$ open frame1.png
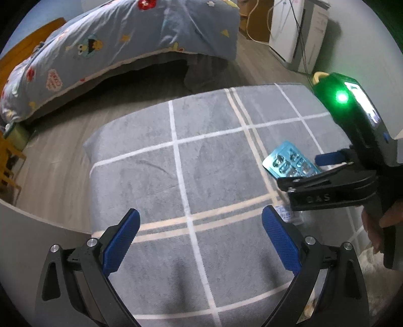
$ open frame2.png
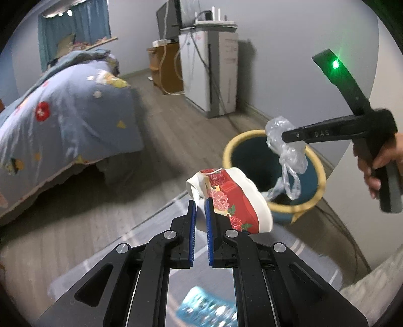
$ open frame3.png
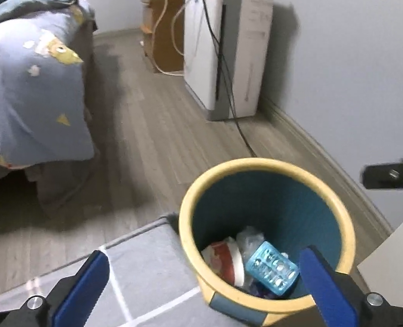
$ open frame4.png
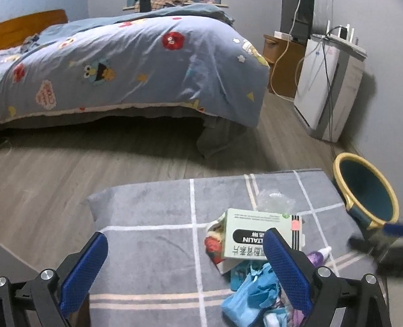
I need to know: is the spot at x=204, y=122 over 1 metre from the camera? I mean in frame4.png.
No
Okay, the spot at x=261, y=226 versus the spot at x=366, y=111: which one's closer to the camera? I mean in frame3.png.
Pretty sure it's the spot at x=261, y=226.
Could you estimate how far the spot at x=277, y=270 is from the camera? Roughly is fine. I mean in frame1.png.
Its depth is about 0.14 metres.
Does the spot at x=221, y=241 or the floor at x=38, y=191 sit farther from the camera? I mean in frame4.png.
Farther: the floor at x=38, y=191
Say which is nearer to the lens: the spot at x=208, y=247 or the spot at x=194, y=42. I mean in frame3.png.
Closer: the spot at x=208, y=247
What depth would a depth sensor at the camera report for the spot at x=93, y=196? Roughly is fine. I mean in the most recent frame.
0.35 metres.
